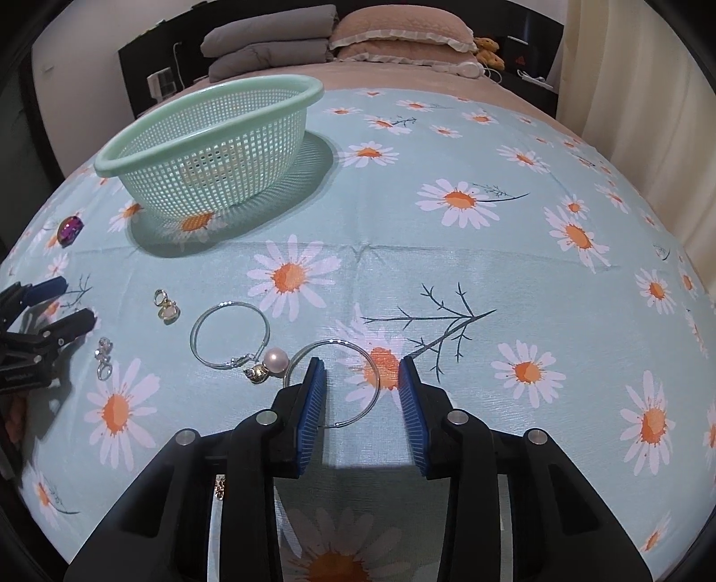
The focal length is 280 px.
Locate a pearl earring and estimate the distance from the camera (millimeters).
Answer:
[274, 359], 121 millimeters

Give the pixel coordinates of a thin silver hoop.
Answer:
(378, 381)

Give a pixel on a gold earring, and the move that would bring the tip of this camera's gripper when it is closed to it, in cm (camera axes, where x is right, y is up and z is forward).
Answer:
[166, 307], offset (-11.8, 3.1, 1.0)

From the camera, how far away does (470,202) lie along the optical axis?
0.185m

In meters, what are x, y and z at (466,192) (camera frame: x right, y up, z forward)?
(0.085, 0.083, 0.192)

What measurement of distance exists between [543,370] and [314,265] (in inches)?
5.39

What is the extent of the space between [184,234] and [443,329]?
188mm

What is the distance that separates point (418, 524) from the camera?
76 mm

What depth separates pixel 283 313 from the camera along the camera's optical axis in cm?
13.7

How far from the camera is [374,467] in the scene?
9.2 cm

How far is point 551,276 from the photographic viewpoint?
0.474ft

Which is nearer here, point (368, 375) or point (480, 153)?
point (368, 375)

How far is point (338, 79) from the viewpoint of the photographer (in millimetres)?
519

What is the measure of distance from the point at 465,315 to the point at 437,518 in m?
0.097

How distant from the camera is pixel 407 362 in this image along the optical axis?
0.109m

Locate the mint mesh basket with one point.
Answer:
(206,117)

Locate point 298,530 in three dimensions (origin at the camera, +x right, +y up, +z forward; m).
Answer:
(-0.022, -0.088, 0.075)

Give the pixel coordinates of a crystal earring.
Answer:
[103,358]

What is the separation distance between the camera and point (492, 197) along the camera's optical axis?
189 mm

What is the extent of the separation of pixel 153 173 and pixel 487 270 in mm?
213

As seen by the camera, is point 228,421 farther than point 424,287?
No

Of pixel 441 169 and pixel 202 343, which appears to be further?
pixel 441 169
